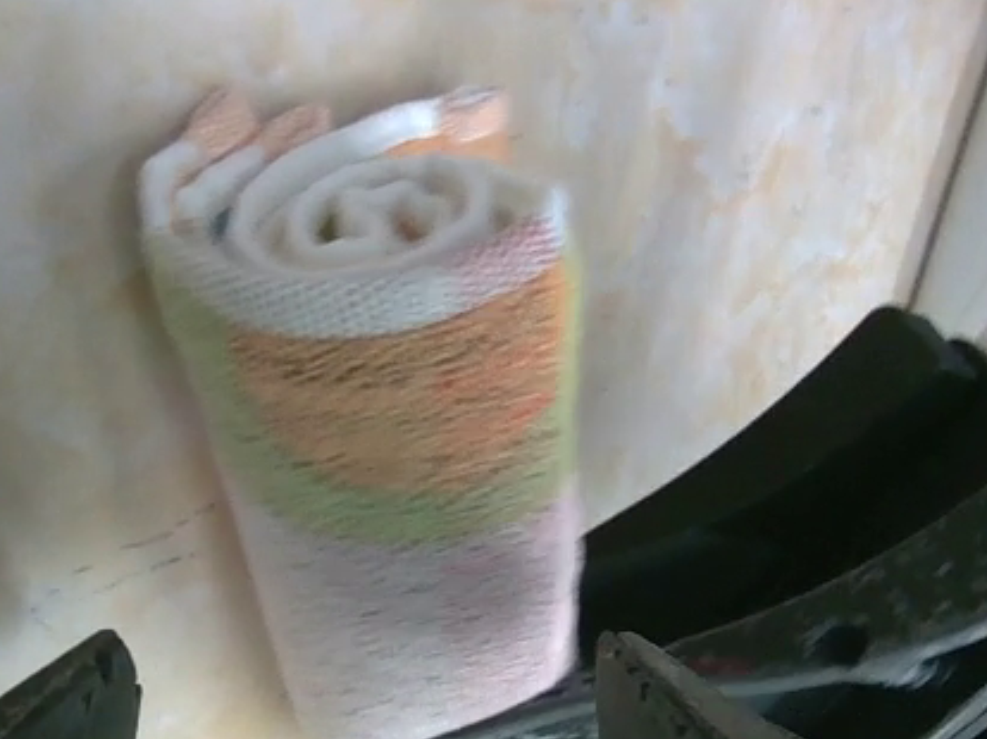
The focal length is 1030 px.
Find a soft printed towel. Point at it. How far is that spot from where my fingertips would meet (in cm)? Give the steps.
Where the fingertips would meet: at (363, 656), depth ≈ 14.9 cm
Soft printed towel: at (363, 265), depth ≈ 13.9 cm
Forward = object depth − fingertip depth = 13.9 − 14.9 = -1.0 cm
Right of the fingertips ≈ 0.0 cm
Down from the fingertips ≈ -5.4 cm
Straight-line distance = √(forward² + right² + down²) = √((-1.0)² + 0.0² + (-5.4)²) = 5.5 cm
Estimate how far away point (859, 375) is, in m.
0.193
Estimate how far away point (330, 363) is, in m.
0.140
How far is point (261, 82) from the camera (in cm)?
16.2
